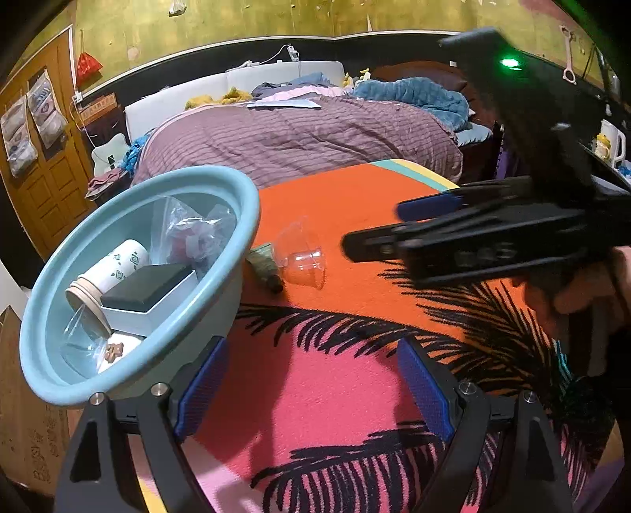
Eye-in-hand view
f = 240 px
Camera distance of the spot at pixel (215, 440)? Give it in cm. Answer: about 13.0 centimetres
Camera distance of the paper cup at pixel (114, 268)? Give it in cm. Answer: about 18.5 centimetres
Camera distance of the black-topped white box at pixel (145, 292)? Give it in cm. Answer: about 15.5 centimetres
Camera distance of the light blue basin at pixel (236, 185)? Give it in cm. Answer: about 18.5 centimetres
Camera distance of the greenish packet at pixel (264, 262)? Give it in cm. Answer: about 23.2 centimetres
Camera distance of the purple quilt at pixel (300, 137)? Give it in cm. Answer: about 57.5 centimetres
